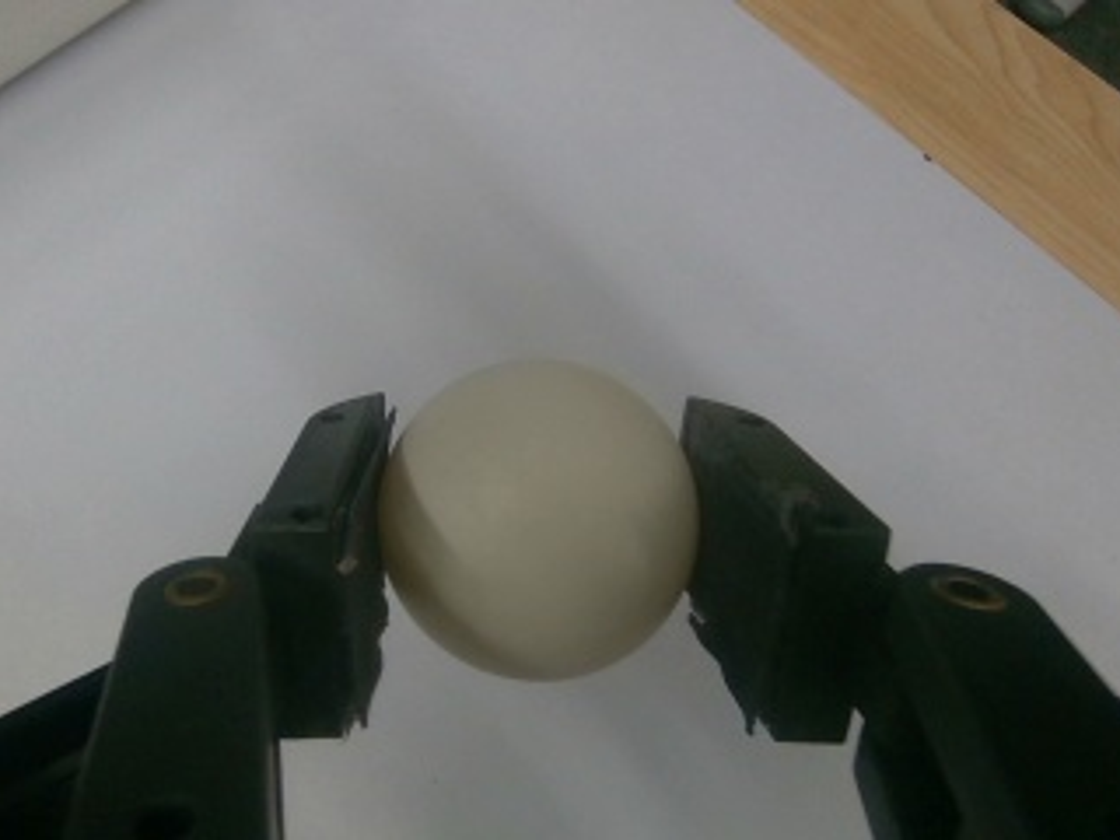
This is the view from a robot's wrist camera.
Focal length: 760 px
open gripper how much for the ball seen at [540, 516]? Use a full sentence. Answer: A gripper closing on the ball seen at [540, 516] needs an opening of about 3.6 centimetres.
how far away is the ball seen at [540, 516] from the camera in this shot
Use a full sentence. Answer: The distance between the lens and the ball seen at [540, 516] is 7.5 centimetres.
